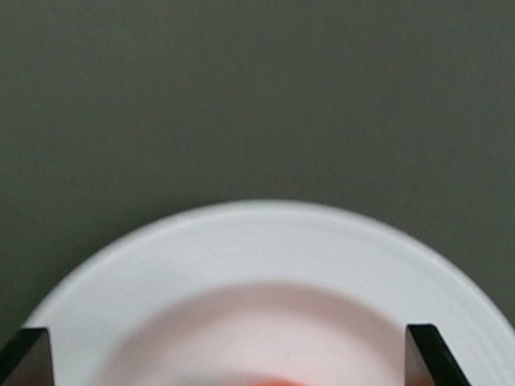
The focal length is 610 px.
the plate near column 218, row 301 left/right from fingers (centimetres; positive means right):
-1.0
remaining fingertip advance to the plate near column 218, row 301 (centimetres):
7.2
